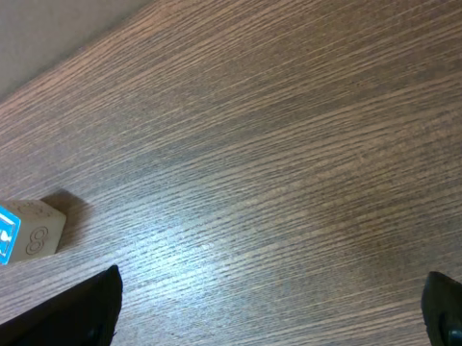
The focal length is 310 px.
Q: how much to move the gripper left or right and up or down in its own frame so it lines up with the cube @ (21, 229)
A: left 14.5 centimeters, down 3.3 centimeters
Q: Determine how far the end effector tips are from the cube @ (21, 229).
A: 16.6 centimeters
